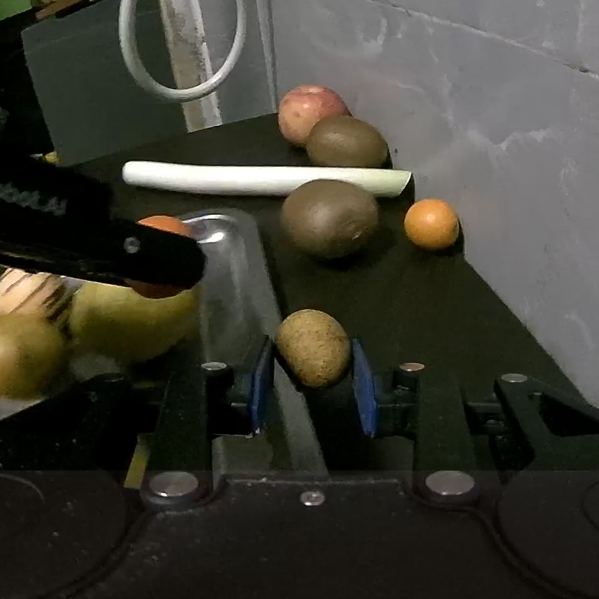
- If someone who confuses left with right were asked to point at the object on the right here, which would they point at, the white tube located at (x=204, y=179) or the kiwi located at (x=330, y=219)?
= the white tube
- To find the kiwi in the image after spotting the white tube, should I look left or right?
= right
